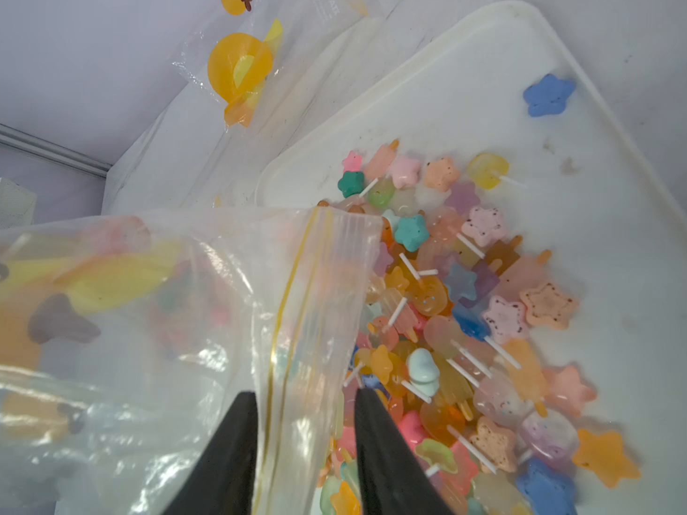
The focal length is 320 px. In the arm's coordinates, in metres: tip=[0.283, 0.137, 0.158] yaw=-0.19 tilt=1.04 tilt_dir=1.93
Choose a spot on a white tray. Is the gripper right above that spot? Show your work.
White tray: pixel (659, 340)
Where the gripper would land: (442, 384)
Offset right in the picture ≈ 0.091 m
Offset up in the picture ≈ 0.020 m
Picture right, in the arm's axes = (cos(yaw), sin(yaw)) = (cos(-0.19), sin(-0.19)) = (0.982, -0.189)
Picture up, in the arm's axes = (-sin(yaw), cos(yaw)) = (0.189, 0.982)
Move = offset right × picture right + offset up × picture up = 0.091 × (0.982, -0.189) + 0.020 × (0.189, 0.982) = (0.093, 0.002) m
Target = tip + move = (0.283, 0.137) + (0.093, 0.002) = (0.376, 0.139) m
Distance to move = √(0.093² + 0.002²) = 0.093 m
Lined up (within 0.02 m)? 0.093 ≥ 0.02, so no
